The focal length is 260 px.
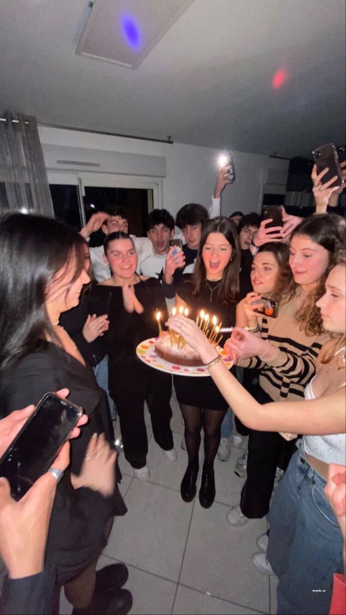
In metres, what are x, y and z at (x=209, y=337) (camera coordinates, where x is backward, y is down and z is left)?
(-1.93, 0.23, -0.28)

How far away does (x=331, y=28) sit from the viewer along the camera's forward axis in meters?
1.92

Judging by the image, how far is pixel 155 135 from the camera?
4773 mm

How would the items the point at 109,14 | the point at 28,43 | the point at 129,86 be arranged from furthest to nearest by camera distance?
the point at 129,86, the point at 28,43, the point at 109,14

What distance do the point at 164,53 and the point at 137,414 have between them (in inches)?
117

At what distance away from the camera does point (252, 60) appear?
229 centimetres

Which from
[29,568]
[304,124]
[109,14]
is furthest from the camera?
[304,124]

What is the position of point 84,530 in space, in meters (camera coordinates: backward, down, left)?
(-1.00, 0.86, 0.34)

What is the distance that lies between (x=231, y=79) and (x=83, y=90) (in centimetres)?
154

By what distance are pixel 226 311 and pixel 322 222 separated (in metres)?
0.89

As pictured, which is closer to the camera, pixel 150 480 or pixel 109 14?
pixel 109 14

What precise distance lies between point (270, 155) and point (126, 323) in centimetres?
736

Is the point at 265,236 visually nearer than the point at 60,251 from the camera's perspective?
No

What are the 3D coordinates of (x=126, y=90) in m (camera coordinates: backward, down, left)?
(-2.76, -2.32, 0.49)

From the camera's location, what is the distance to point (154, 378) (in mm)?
2184

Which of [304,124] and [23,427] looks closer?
[23,427]

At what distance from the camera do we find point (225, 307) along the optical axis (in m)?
2.00

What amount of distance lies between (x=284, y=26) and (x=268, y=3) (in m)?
0.34

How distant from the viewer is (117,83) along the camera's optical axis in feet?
8.47

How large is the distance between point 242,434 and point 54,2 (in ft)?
11.6

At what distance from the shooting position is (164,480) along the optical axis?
2.20 metres

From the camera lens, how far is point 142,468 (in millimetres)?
2236

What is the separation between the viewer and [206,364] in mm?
1014
